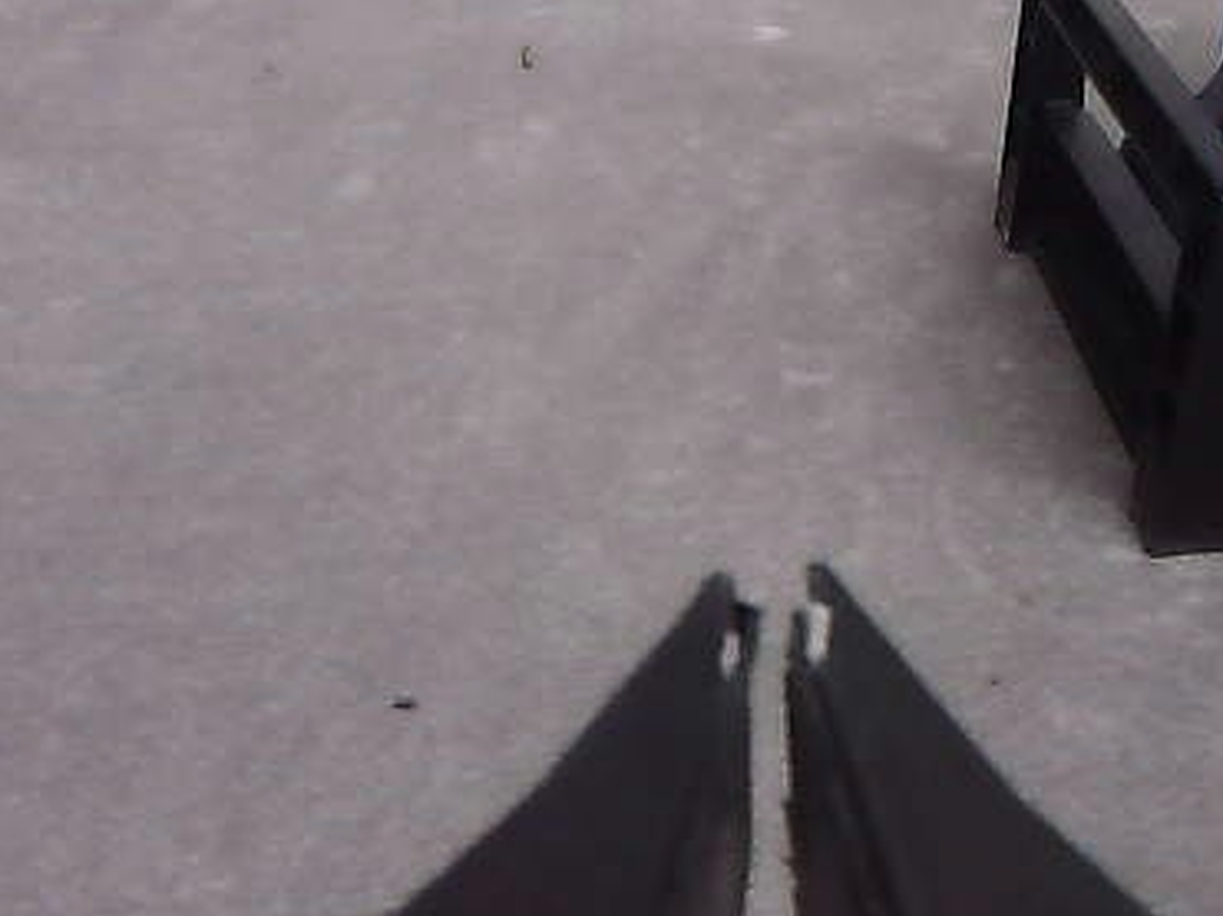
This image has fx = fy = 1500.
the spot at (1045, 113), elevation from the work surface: 3.8 cm.
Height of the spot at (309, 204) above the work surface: 0.0 cm.
